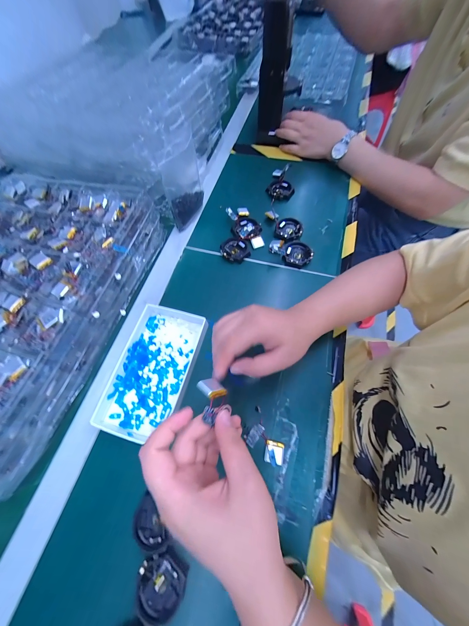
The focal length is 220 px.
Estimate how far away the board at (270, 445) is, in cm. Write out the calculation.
Edge pixels: (248, 431), (283, 463)
Actual size: about 5.9 cm
Apparent size = sqrt((283 - 248)^2 + (463 - 431)^2) = 47 px
Distance = focal length * actual size / apparent size = 220 * 5.9 / 47 = 27.6 cm
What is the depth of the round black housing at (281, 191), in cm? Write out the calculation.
Edge pixels: (265, 190), (294, 190)
Actual size: about 6.1 cm
Apparent size = 294 - 265 = 29 px
Distance = focal length * actual size / apparent size = 220 * 6.1 / 29 = 46.3 cm
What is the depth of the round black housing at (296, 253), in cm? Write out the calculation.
Edge pixels: (282, 255), (313, 255)
Actual size: about 5.4 cm
Apparent size = 313 - 282 = 31 px
Distance = focal length * actual size / apparent size = 220 * 5.4 / 31 = 38.3 cm
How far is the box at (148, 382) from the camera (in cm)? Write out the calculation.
Edge pixels: (182, 311), (122, 439)
Actual size: about 20.1 cm
Apparent size = sqrt((182 - 122)^2 + (439 - 311)^2) = 141 px
Distance = focal length * actual size / apparent size = 220 * 20.1 / 141 = 31.4 cm
